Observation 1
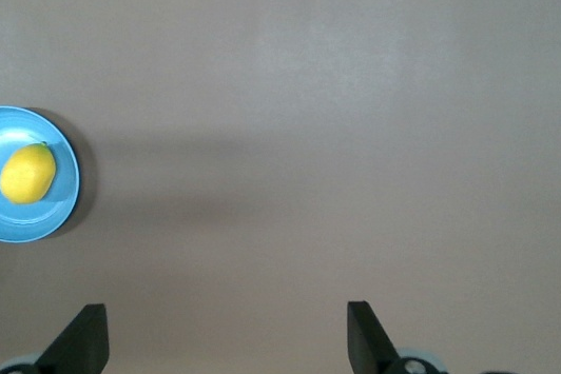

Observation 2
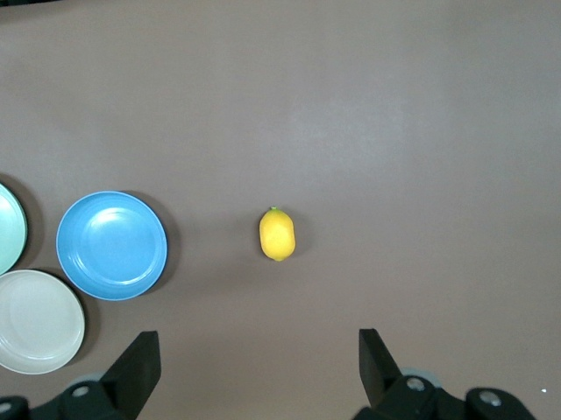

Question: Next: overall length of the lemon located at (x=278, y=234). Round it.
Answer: About 4 inches.

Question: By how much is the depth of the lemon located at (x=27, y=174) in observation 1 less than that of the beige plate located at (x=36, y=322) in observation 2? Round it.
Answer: 4 inches.

